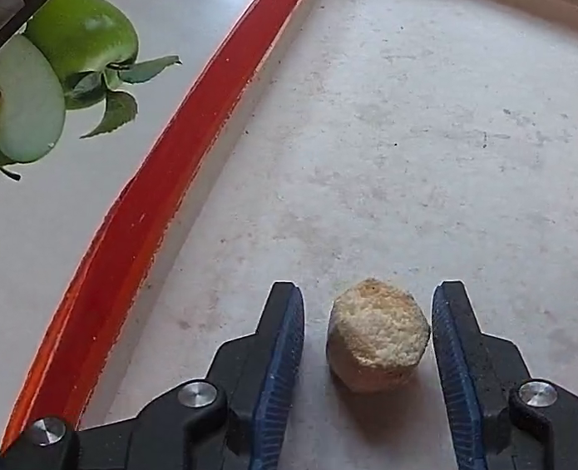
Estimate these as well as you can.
the red-rimmed tray @ (243, 86) range from camera: 155 millimetres
farther from lens, the pale cut chunk @ (377, 335) or the fruit-print tablecloth @ (2, 111): The fruit-print tablecloth
the spot at (577, 142) camera distance: 163 millimetres
lens-to-spot at (388, 394) distance: 128 millimetres
camera range to the spot at (384, 360): 111 millimetres
camera range to the spot at (133, 13): 185 millimetres
camera-to-spot at (236, 388) distance: 92 millimetres
3D distance between the spot at (236, 388) and the red-rimmed tray @ (243, 86): 98 millimetres
